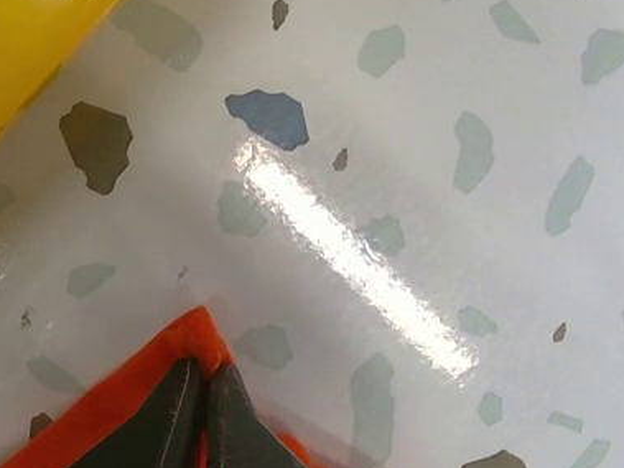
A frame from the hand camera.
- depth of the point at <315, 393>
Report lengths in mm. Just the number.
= 158
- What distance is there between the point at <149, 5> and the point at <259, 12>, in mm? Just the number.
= 24
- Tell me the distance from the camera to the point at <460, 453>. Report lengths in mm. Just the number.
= 169
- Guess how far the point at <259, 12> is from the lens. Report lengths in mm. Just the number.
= 140
